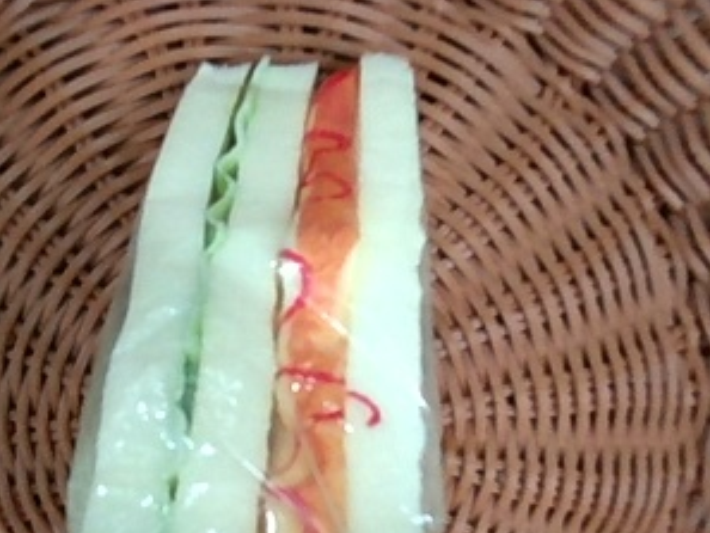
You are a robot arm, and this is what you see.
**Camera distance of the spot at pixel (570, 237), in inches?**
8.9 in.

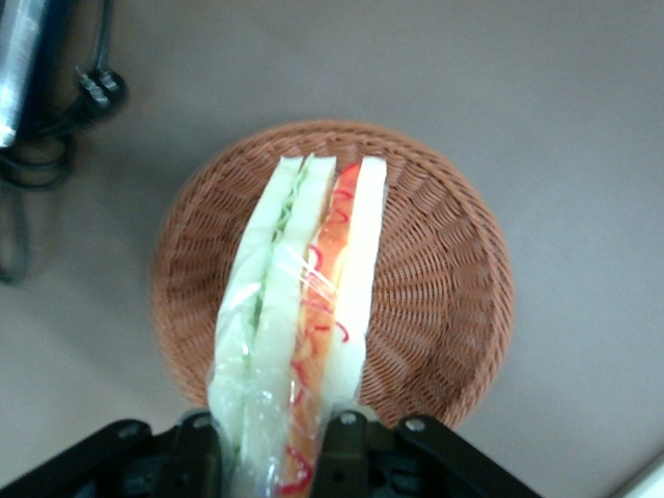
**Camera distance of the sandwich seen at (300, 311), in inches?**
5.1 in.

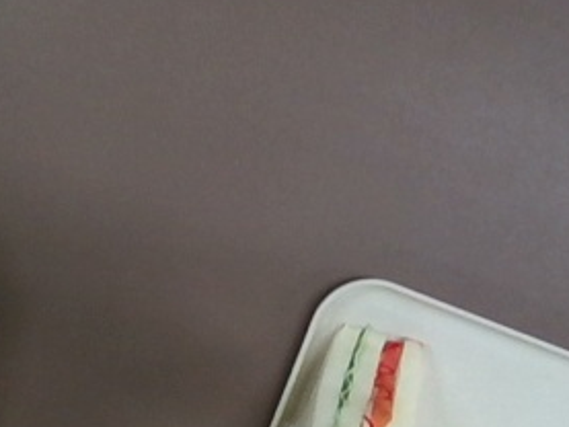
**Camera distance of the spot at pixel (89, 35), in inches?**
17.5 in.

